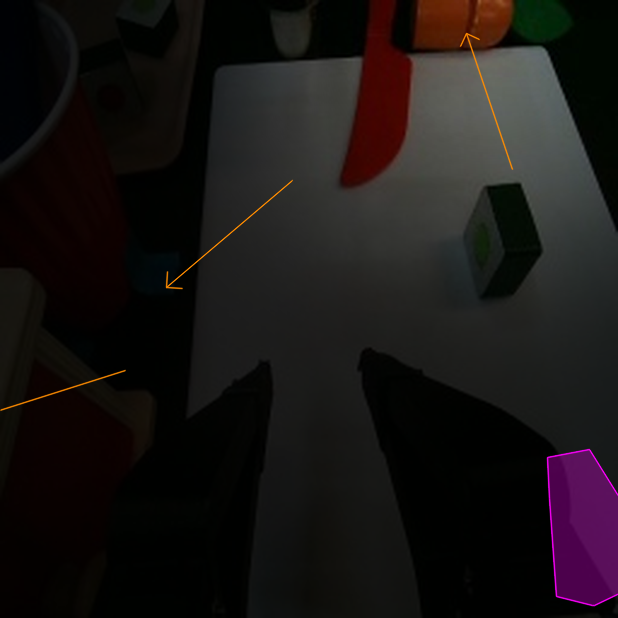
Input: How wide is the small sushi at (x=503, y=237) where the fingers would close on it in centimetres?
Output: around 3.4 cm
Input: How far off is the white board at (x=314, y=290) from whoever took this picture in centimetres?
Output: around 21.3 cm
